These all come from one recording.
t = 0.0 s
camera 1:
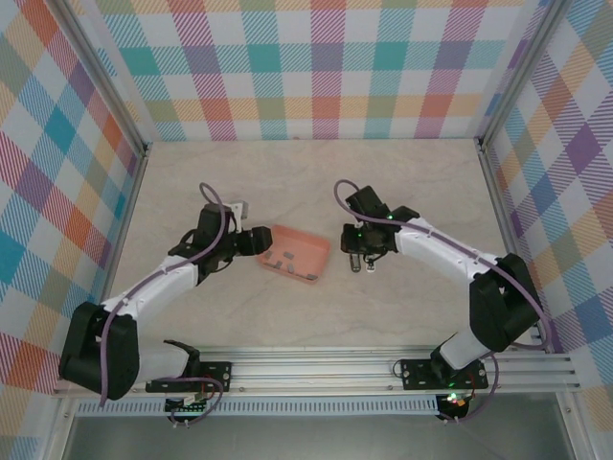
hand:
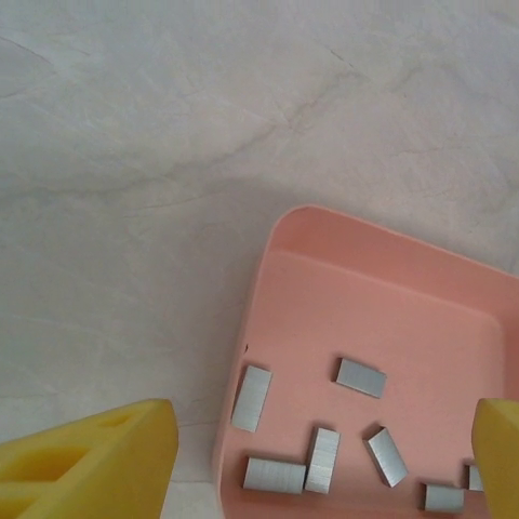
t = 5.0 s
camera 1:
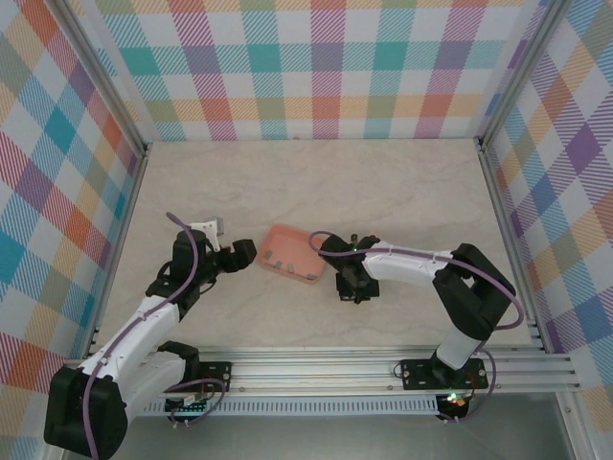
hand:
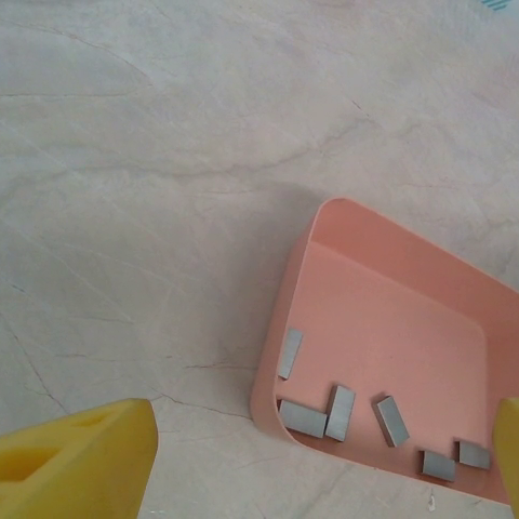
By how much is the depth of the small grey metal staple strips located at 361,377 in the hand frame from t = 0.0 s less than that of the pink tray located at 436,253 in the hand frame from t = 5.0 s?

1.9in

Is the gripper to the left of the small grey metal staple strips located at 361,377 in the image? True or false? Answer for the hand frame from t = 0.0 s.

true

